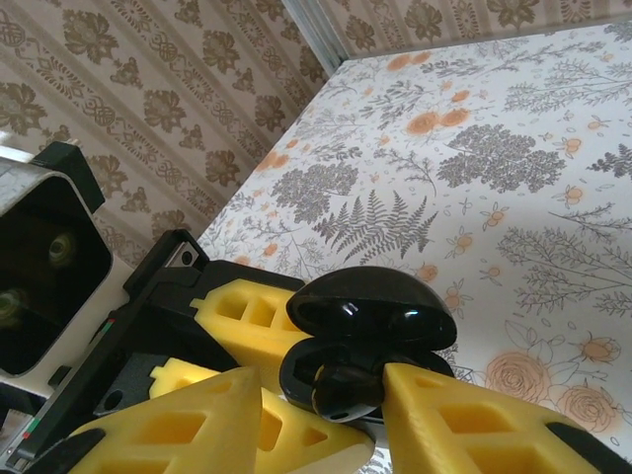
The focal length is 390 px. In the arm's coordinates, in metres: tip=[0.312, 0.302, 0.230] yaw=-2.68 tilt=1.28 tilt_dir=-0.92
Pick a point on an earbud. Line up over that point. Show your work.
Earbud: pixel (349, 389)
Spot straight below the gripper: (323, 383)
Offset right in the image ≈ 0.006 m
Offset up in the image ≈ -0.002 m
Image right, in the arm's axes = (cos(yaw), sin(yaw)) = (cos(-2.68), sin(-2.68)) = (-0.895, -0.445)
Image up, in the arm's axes = (-sin(yaw), cos(yaw)) = (0.445, -0.895)
Move = offset right × image right + offset up × image up = 0.006 × (-0.895, -0.445) + (-0.002) × (0.445, -0.895) = (-0.006, -0.001) m
New position = tip + move = (0.312, 0.302) + (-0.006, -0.001) = (0.306, 0.301) m
Distance to move = √((-0.006)² + (-0.001)²) = 0.006 m
Already lined up (within 0.02 m)? 0.006 < 0.02, so yes
